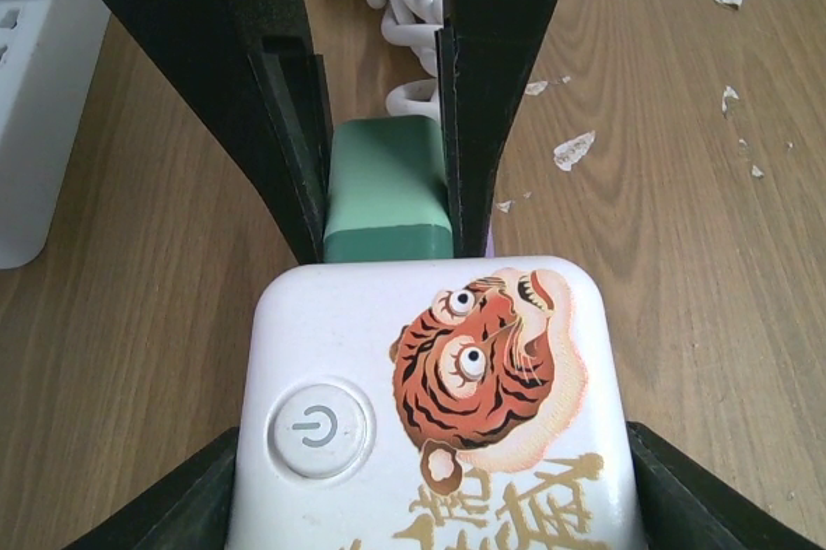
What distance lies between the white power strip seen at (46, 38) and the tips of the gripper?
~21.3 cm.
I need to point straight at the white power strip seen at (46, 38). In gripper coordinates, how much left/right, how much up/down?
Left: 14.4 cm; up: 6.1 cm.
